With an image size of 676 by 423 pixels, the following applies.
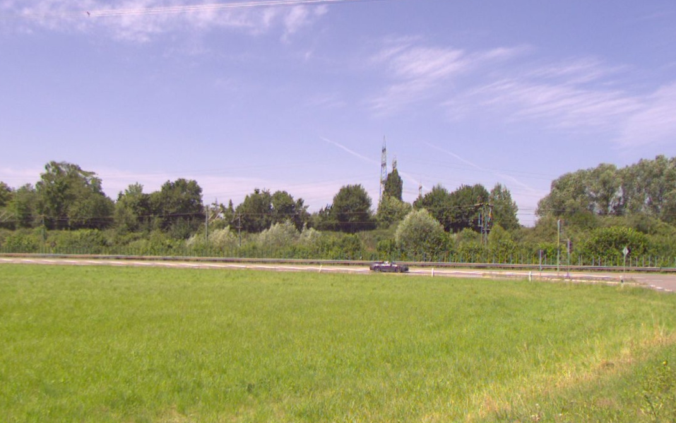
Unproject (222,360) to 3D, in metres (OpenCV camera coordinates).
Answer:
(-2.60, 3.22, 13.77)

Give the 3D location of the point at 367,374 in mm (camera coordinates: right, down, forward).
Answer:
(596, 3257, 12887)

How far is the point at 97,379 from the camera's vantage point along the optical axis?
37.0 ft

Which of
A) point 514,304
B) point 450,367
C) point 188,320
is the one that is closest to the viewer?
point 450,367

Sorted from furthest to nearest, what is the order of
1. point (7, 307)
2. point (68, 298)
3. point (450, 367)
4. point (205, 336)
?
1. point (68, 298)
2. point (7, 307)
3. point (205, 336)
4. point (450, 367)

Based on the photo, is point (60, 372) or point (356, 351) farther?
point (356, 351)

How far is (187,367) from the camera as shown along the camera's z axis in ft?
41.7

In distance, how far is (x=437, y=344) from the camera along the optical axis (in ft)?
54.3

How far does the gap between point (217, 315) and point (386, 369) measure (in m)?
10.4

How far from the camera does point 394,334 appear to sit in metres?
17.7

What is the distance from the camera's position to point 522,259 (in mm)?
80688

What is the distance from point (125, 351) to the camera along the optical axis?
14.4 metres

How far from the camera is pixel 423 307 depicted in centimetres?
2743

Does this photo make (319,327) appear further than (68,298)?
No

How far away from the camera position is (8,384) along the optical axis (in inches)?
406

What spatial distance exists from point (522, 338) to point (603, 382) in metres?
9.80

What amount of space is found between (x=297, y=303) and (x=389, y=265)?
148 ft

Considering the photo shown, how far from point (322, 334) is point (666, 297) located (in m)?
24.3

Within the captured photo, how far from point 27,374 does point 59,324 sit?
884 cm

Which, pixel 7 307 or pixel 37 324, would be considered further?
pixel 7 307

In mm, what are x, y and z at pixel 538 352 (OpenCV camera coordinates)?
(5047, 3444, 15986)

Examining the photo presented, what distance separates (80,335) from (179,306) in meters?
8.53

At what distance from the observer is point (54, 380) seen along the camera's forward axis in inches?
437
